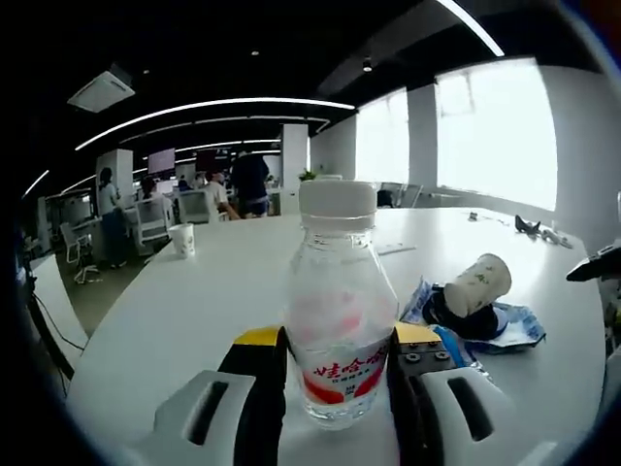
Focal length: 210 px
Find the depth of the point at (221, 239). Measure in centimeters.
60.6

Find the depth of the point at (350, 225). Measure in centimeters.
7.7

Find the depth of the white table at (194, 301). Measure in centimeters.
27.4

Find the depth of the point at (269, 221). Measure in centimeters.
83.1

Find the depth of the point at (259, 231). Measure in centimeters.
69.0

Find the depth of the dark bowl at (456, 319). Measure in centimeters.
20.3

